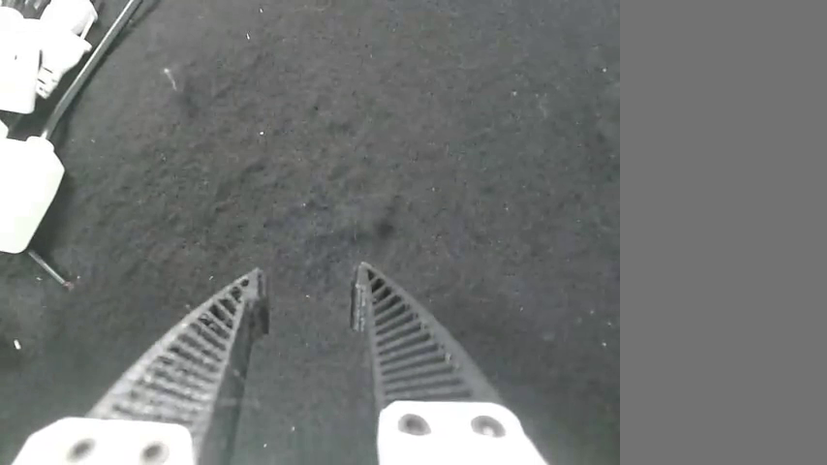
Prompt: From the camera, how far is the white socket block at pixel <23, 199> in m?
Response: 0.197 meters

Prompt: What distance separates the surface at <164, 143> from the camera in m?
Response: 0.218 meters

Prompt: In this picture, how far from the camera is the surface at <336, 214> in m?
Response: 0.196 meters

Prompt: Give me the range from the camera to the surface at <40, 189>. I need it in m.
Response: 0.200 meters

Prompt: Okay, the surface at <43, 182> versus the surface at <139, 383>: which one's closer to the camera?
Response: the surface at <139, 383>

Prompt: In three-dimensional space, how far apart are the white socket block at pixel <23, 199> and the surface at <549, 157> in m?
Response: 0.236 meters

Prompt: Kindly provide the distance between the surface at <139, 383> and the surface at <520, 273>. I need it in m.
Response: 0.151 meters

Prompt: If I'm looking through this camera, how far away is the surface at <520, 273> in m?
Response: 0.179 meters

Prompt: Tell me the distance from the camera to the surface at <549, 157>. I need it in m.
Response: 0.199 meters

